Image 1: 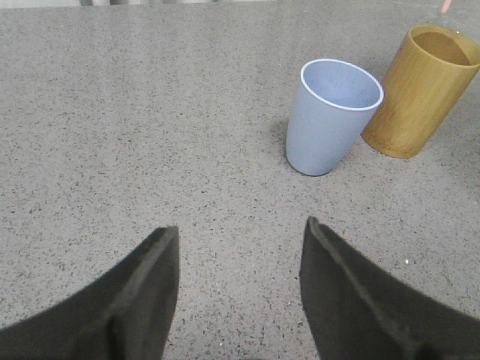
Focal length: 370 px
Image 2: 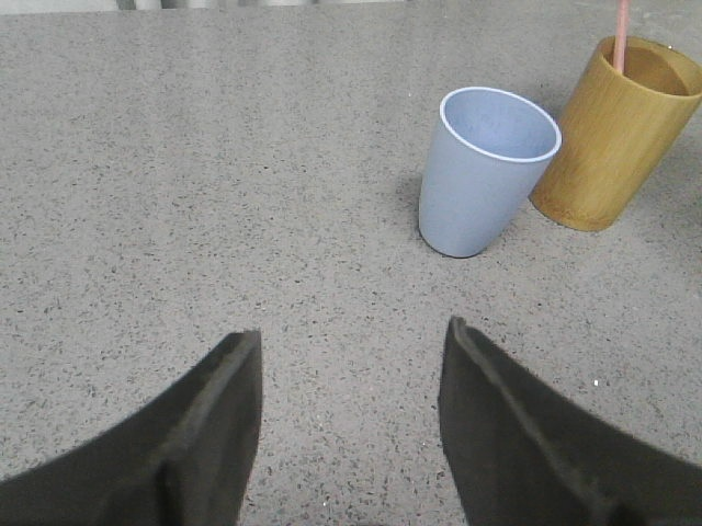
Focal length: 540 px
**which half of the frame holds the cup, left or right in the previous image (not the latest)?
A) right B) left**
A)

